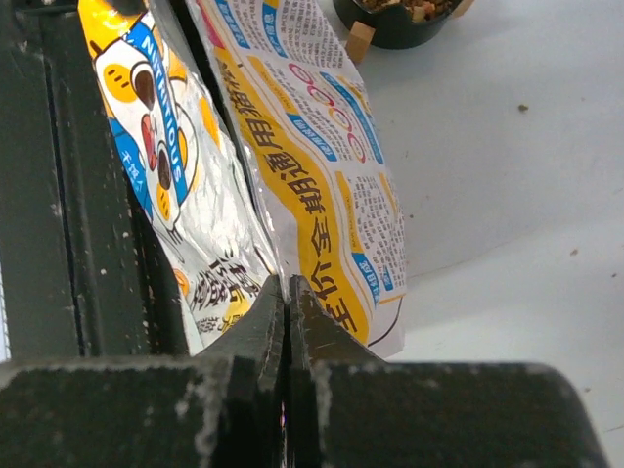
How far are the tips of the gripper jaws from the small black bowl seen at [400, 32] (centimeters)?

34.4

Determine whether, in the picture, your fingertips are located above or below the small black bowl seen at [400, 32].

below

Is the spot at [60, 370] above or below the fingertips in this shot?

below

